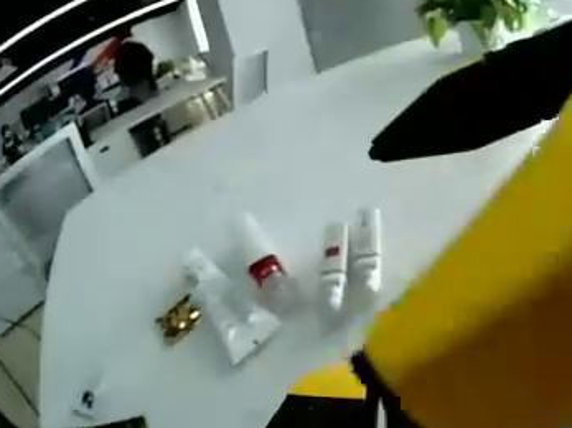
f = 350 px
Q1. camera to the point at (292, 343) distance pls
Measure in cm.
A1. 30.9 centimeters

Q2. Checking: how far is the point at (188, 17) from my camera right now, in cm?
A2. 512.9 centimeters

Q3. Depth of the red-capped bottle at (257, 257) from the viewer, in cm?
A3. 37.6 centimeters

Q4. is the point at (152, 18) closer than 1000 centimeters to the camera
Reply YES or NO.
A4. YES

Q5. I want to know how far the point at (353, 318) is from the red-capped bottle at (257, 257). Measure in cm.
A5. 12.4 centimeters

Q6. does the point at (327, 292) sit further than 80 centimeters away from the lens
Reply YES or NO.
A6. NO

